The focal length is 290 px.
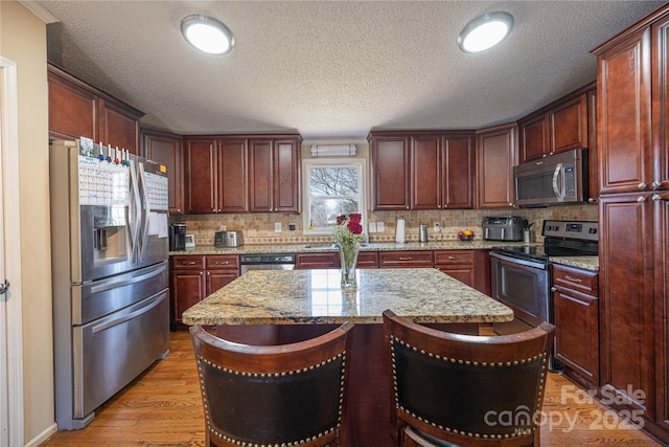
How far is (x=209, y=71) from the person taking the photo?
2.14m

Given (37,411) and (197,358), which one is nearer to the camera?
(197,358)

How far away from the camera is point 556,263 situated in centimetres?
224

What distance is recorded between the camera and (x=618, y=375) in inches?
70.2

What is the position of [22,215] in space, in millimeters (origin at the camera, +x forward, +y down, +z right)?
(1550, -44, -1650)

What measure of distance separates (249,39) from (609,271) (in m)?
2.64

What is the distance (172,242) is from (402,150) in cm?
295

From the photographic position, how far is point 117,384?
1998 mm

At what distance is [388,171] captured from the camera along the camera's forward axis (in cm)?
363

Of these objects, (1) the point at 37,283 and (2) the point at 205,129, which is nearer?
(1) the point at 37,283

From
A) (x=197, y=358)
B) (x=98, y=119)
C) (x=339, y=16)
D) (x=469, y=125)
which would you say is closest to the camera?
(x=197, y=358)

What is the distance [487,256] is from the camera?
3232 mm

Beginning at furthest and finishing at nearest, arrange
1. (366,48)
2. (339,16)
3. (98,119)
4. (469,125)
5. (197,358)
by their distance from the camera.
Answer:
1. (469,125)
2. (98,119)
3. (366,48)
4. (339,16)
5. (197,358)

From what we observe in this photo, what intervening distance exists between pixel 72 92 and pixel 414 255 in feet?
10.7

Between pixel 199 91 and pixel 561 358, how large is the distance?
359cm

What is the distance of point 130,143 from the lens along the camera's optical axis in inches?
106

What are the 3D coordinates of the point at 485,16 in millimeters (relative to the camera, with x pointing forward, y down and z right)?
(1573, -1111, 811)

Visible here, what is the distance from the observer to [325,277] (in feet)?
5.87

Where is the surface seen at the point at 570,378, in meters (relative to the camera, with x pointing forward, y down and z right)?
(2.22, 1.17, 1.79)

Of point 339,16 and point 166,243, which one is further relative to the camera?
point 166,243

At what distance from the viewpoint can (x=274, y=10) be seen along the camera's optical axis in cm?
156

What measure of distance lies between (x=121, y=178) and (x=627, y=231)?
321cm

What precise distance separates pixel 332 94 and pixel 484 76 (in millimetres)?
1216
